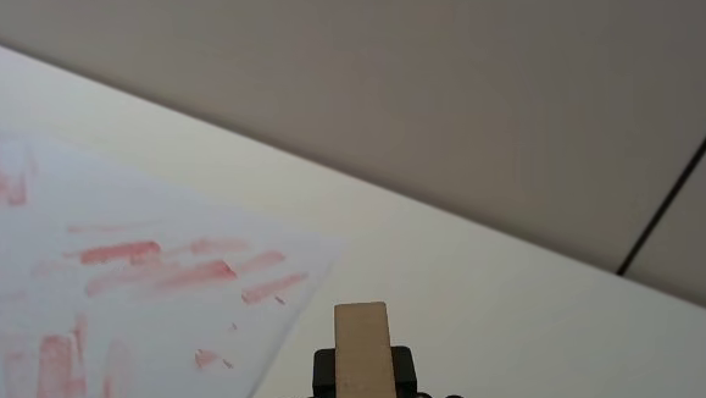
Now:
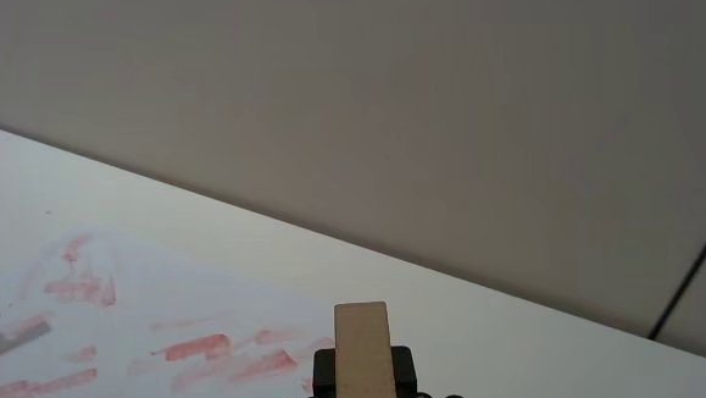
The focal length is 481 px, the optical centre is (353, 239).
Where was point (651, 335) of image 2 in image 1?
[620, 269]
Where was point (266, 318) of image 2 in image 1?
[204, 227]
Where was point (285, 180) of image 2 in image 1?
[237, 94]
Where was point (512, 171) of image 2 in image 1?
[485, 84]
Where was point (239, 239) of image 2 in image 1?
[180, 151]
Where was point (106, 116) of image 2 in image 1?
[33, 15]
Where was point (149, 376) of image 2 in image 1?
[58, 278]
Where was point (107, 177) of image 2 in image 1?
[30, 80]
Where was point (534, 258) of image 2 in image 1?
[501, 185]
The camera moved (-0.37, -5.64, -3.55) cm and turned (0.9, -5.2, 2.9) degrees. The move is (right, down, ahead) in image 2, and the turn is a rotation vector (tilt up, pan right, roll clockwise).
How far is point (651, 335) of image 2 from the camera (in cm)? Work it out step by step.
Same point in image 1: (620, 269)
Lens distortion: small
Corrected for the turn = (620, 269) rotated by (-0.9, 5.2, -2.9) degrees = (682, 263)
Disparity in y = 263 - 335 = -72 px
Pixels from centre = 263 - 239 = 24 px
Depth = (focal length * move down - pixels from centre * move ahead) / disparity = (481 * (-5.64) - 24 * (-3.55)) / (-72) = (-2712.84 - (-85.2)) / (-72) = -2627.64 / (-72) = 36.5 cm
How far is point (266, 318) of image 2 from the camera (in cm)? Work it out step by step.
Same point in image 1: (204, 227)
Lens distortion: small
Corrected for the turn = (204, 227) rotated by (-0.9, 5.2, -2.9) degrees = (250, 241)
Disparity in y = 241 - 318 = -77 px
Pixels from centre = 241 - 239 = 2 px
Depth = (focal length * move down - pixels from centre * move ahead) / disparity = (481 * (-5.64) - 2 * (-3.55)) / (-77) = (-2712.84 - (-7.1)) / (-77) = -2705.74 / (-77) = 35.1 cm
